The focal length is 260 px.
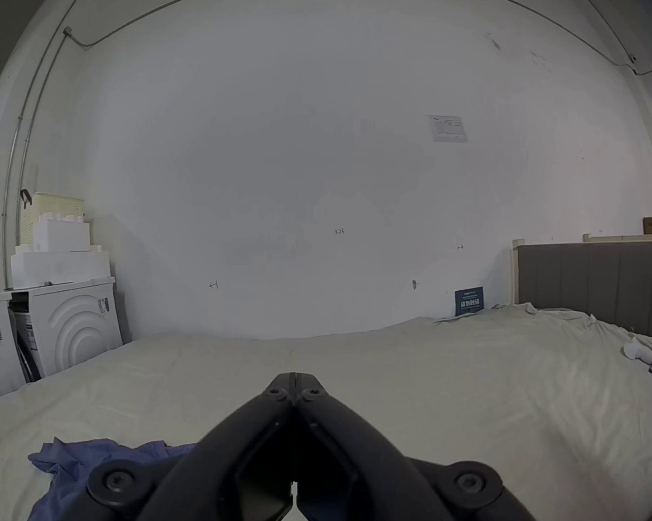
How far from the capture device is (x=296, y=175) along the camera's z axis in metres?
1.193

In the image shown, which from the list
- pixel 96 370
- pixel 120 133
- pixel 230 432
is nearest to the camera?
pixel 230 432

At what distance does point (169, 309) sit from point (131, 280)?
31.9cm

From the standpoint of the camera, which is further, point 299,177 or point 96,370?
point 299,177

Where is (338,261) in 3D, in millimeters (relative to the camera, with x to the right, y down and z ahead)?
(60, 5, 1200)

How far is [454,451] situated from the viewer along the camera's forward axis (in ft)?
1.089

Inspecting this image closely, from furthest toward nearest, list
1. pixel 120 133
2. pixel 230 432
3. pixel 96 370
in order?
1. pixel 120 133
2. pixel 96 370
3. pixel 230 432

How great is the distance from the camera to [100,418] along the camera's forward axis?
37.3 centimetres

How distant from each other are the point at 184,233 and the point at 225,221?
0.807 feet

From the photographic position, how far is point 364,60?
1178 mm

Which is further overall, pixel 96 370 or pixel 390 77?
pixel 390 77

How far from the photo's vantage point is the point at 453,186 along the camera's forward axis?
1.199m

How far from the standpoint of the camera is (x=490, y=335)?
800 millimetres

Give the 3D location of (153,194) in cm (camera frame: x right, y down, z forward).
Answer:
(-95.8, -38.1, 118.6)

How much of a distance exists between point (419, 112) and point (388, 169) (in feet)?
1.326

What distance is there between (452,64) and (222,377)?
2.006 m

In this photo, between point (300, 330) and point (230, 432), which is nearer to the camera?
point (230, 432)

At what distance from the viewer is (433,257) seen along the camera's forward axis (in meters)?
1.204

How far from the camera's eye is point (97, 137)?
1167mm

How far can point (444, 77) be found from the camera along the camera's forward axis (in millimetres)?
1181

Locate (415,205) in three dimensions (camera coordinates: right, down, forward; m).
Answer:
(0.442, -0.269, 1.200)

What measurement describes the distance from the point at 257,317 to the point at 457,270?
3.381 ft

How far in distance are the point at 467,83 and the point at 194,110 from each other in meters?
1.641
